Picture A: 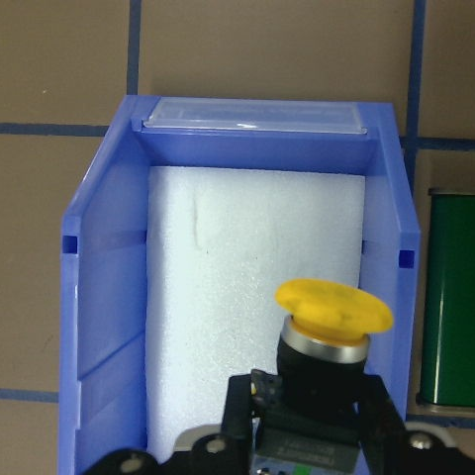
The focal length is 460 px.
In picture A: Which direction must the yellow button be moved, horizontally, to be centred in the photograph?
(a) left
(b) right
a
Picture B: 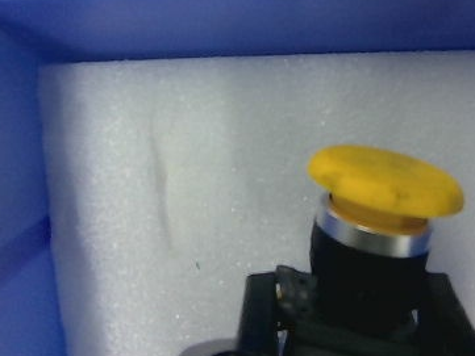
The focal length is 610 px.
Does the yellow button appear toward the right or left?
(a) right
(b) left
a
